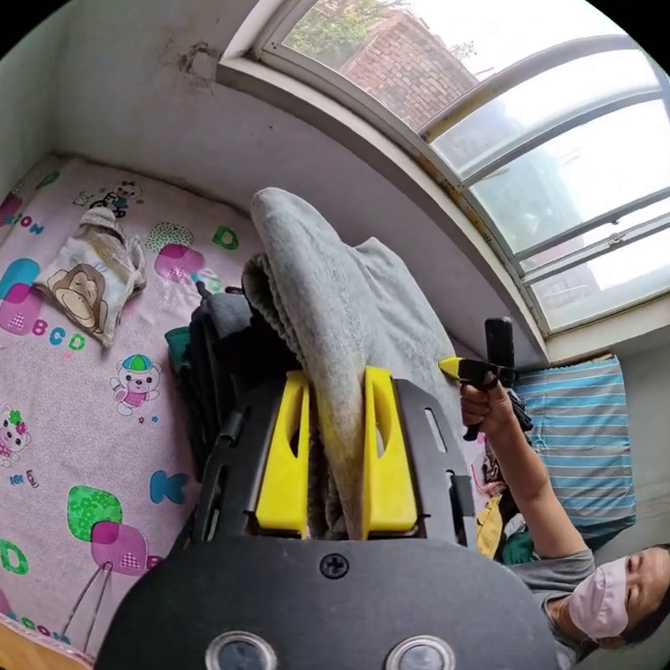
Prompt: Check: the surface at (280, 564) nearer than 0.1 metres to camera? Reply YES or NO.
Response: YES

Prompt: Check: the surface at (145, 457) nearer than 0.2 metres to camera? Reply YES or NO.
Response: NO

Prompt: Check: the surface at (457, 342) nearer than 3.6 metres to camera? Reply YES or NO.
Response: YES

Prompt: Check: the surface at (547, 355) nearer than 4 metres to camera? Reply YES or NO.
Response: YES

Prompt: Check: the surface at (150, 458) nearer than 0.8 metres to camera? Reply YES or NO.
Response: YES

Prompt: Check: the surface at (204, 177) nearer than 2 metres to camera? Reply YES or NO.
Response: YES

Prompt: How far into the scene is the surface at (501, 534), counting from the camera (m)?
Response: 1.186

